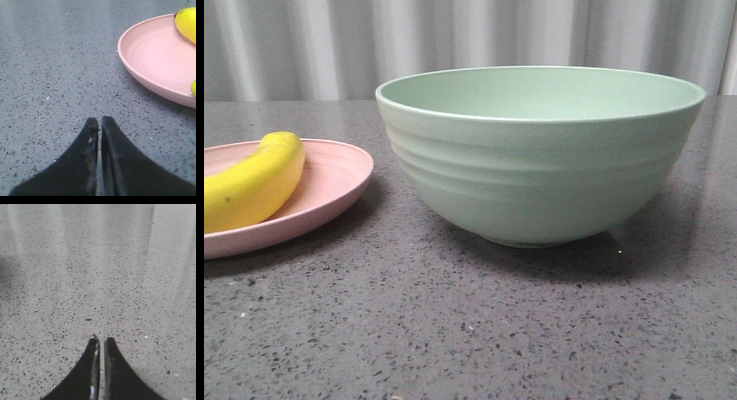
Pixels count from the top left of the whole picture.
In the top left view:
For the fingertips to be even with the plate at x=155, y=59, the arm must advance 159 mm.
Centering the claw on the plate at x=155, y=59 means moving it 72 mm right and 4 mm up.
